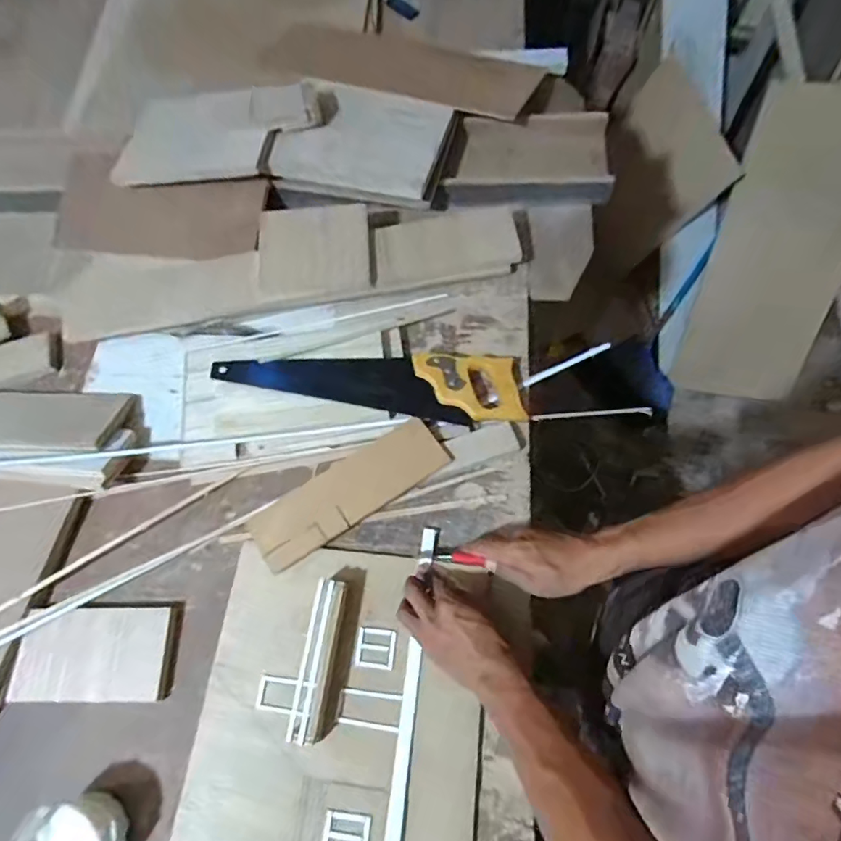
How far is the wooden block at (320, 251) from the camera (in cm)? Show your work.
Endpoints: (257, 249), (369, 249)
Actual span ≈ 16.7 cm
Span in pixels = 369 - 257 = 112 px
Focal length ≈ 490 px
Distance = focal length × actual span / span in pixels = 490 × 16.7 / 112 = 73.1 cm
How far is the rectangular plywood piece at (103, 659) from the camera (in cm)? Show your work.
Endpoints: (17, 653), (176, 653)
Actual span ≈ 19.0 cm
Span in pixels = 176 - 17 = 159 px
Distance = focal length × actual span / span in pixels = 490 × 19.0 / 159 = 58.6 cm
